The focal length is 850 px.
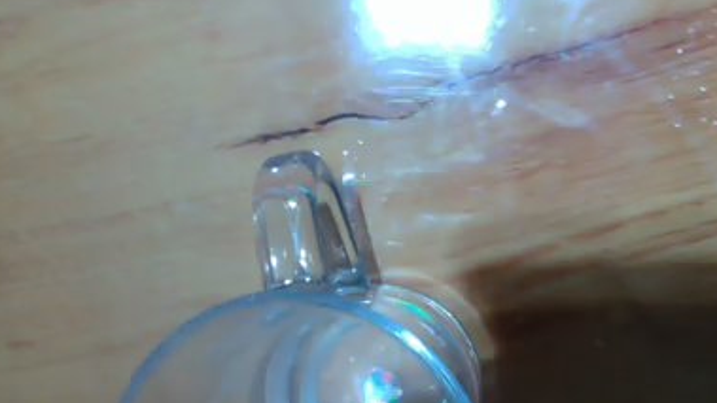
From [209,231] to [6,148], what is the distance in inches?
3.46

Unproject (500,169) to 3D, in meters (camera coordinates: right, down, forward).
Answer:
(0.051, -0.012, 0.312)

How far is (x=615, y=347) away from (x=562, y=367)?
0.020 metres

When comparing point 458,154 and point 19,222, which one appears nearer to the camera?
point 458,154

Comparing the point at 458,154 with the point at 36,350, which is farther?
the point at 36,350

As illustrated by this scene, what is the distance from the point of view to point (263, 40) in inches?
12.56

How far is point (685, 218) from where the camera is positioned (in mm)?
306

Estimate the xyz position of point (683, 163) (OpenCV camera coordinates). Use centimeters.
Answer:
(11.3, -1.3, 30.5)

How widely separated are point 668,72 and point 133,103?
0.638 ft

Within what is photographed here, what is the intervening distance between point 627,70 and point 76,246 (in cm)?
21.6

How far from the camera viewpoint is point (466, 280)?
0.317 metres

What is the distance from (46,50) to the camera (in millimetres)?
330

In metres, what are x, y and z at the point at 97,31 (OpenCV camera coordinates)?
(-0.099, -0.065, 0.326)

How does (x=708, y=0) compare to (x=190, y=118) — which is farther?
(x=190, y=118)

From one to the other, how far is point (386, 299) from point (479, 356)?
4.2 centimetres

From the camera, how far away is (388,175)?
317 millimetres

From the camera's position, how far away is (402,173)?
1.039 feet

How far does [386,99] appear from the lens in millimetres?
315

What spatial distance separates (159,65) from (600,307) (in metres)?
0.186

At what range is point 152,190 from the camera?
0.329m

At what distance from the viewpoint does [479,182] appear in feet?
1.029
